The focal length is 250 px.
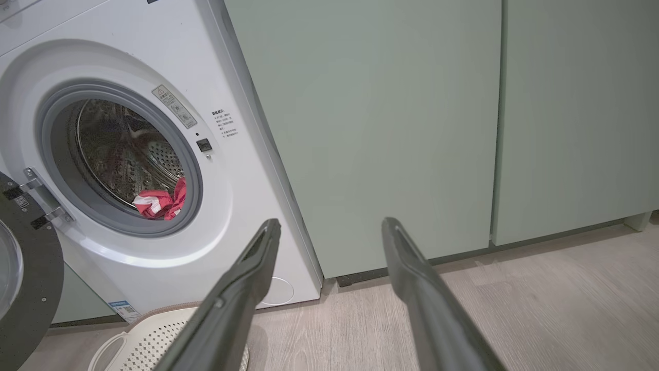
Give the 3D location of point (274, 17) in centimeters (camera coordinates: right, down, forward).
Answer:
(-9.0, -30.3, 39.3)

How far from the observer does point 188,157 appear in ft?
1.688

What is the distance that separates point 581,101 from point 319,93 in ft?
1.652

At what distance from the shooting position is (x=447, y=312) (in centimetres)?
6.7

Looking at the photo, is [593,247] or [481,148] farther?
[593,247]

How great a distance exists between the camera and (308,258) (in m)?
0.658

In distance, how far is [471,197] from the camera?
56.8 centimetres

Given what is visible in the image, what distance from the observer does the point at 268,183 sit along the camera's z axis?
0.524m

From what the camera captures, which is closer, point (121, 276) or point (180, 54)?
point (180, 54)

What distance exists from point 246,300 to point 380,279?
729 mm

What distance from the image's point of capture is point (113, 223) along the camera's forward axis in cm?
60.8

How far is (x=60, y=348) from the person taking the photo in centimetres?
85.5

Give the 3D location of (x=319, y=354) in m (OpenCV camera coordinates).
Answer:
(-0.027, 0.354, 0.608)

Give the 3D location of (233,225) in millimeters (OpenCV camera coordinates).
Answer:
(-221, 42, 577)

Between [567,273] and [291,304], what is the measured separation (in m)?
0.744

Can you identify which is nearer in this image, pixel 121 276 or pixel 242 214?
pixel 242 214

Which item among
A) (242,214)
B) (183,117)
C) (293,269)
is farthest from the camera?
(293,269)

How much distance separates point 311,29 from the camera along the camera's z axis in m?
0.402

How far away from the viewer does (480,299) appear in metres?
0.624

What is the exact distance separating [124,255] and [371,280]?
680mm

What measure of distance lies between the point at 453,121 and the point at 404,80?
5.04 inches

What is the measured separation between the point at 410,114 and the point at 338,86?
14.4 cm

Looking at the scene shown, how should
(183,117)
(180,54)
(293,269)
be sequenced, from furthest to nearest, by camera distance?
1. (293,269)
2. (183,117)
3. (180,54)
